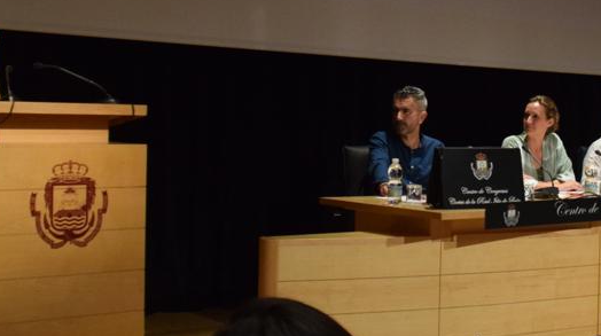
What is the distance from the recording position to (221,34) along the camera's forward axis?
4.96 meters

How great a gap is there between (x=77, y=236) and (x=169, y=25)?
1616 millimetres

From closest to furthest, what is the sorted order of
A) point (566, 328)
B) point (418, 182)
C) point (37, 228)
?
point (37, 228), point (566, 328), point (418, 182)

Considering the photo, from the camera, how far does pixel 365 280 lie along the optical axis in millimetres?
4061

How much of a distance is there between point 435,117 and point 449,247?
9.10 ft

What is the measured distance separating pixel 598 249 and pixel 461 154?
0.87 metres

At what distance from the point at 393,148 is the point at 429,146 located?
0.21 m

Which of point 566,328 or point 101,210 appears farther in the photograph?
point 566,328

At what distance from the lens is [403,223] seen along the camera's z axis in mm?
4379

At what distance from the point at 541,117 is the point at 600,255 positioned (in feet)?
3.43

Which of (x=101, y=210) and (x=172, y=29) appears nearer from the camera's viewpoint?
(x=101, y=210)

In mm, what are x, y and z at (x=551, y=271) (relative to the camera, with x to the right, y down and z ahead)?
(1093, 455, 4418)

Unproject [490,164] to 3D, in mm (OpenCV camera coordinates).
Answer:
(799, -14, 4296)

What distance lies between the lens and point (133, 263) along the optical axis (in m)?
3.60

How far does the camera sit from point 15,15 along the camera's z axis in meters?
4.50

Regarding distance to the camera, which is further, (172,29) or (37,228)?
(172,29)

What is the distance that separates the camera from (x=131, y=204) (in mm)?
3582

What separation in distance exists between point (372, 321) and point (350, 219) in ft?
5.18

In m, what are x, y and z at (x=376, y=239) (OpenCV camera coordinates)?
(0.30, 0.28, 4.08)

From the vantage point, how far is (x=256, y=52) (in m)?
6.03

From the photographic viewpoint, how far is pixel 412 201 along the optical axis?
4503 millimetres

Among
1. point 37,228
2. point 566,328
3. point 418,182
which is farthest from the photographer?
point 418,182

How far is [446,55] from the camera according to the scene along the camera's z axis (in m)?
5.66
